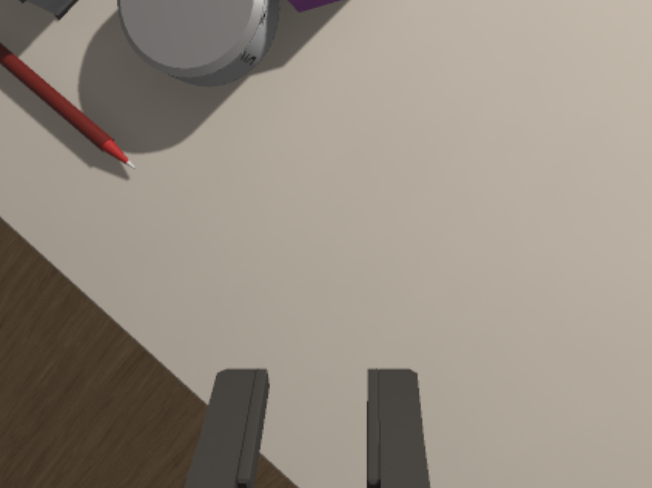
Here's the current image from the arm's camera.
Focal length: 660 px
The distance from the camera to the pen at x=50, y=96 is 16.2 inches.
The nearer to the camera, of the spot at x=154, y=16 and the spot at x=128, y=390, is the spot at x=154, y=16.
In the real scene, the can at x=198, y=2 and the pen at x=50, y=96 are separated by 4.6 inches, point to point.
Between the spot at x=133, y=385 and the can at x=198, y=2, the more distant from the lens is the spot at x=133, y=385.
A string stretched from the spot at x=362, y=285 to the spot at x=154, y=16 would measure 7.4 inches.
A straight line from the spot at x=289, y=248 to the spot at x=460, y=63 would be 5.6 inches long.
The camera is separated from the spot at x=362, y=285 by 15.0 inches.
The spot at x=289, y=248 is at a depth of 15.4 inches.
